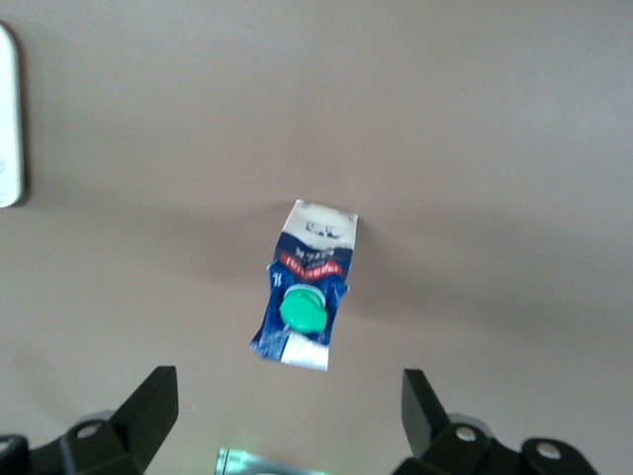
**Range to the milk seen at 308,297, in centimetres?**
I'd estimate 26.6cm.

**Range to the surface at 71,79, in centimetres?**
I'd estimate 42.8cm.

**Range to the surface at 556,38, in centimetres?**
I'd estimate 36.8cm.

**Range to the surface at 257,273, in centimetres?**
I'd estimate 48.8cm.

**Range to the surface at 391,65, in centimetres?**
I'd estimate 39.1cm.

